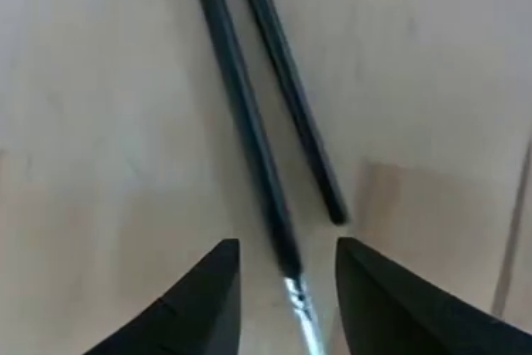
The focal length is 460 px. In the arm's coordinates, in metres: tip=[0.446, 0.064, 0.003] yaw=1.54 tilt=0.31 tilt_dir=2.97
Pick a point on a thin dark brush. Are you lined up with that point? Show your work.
Thin dark brush: pixel (254, 145)
Where the gripper would land: (293, 258)
Gap right in the image: about -0.009 m
Gap up in the image: about 0.028 m
Image right, in the arm's axes = (cos(yaw), sin(yaw)) = (cos(1.54), sin(1.54)) = (0.031, 1.000)
Image up, in the arm's axes = (-sin(yaw), cos(yaw)) = (-1.000, 0.031)
Move = gap right * image right + gap up * image up = -0.009 * (0.031, 1.000) + 0.028 * (-1.000, 0.031) = (-0.028, -0.008) m
Goal = tip + move = (0.446, 0.064) + (-0.028, -0.008) = (0.418, 0.056) m
Distance to move = sqrt((-0.028)^2 + (-0.008)^2) = 0.029 m
Lined up (within 0.02 m)? 0.029 >= 0.02, so no
